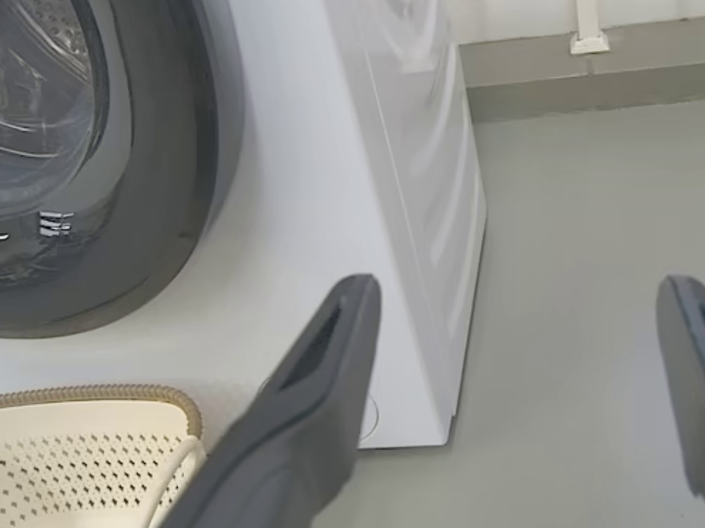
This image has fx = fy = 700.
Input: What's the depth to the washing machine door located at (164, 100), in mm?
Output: Around 455 mm
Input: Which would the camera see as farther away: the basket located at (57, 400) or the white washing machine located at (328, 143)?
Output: The basket
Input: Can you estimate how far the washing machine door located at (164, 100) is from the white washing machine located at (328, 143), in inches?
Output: Around 4.2 in
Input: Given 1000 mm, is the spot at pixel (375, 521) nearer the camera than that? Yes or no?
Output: Yes
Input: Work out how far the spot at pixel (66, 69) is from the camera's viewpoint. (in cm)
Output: Around 54.5 cm
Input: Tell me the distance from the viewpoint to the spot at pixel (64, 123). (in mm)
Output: Around 572 mm
